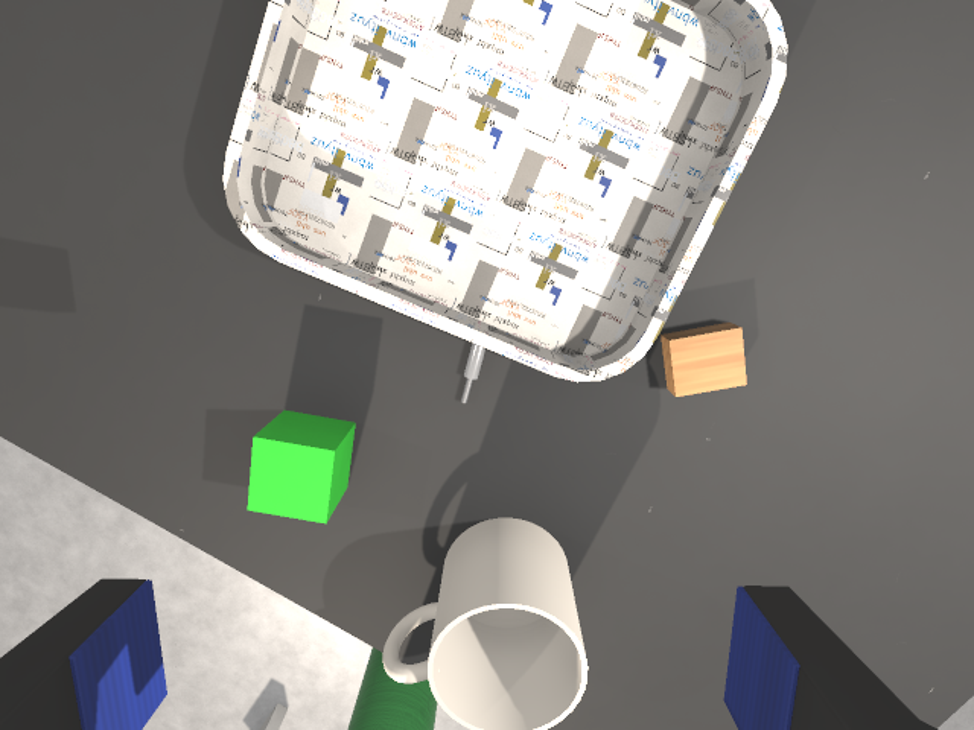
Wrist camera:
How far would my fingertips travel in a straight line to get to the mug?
12.7 in.
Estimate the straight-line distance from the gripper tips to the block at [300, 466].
9.9 in.
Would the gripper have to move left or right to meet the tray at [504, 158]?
Right.
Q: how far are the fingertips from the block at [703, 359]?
11.1 in.
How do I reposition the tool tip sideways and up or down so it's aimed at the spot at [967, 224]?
Right by 11.5 in, then up by 3.1 in.
